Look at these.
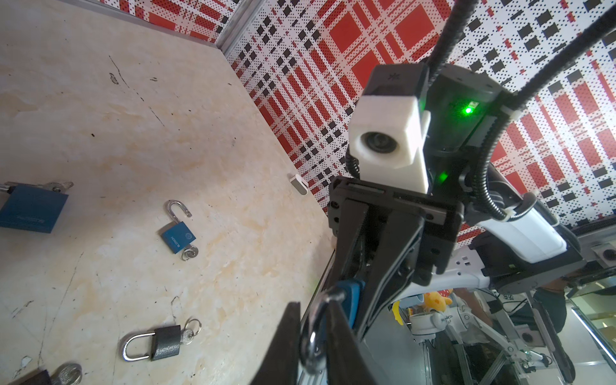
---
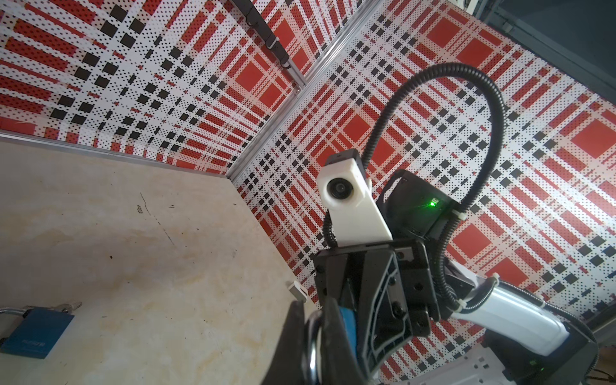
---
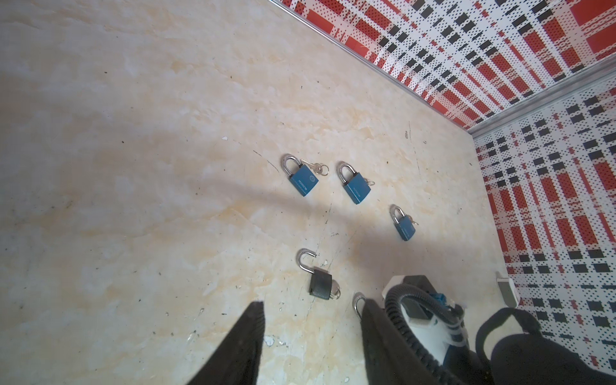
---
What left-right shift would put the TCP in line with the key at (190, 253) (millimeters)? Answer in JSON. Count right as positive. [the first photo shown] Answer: {"right_mm": -192}
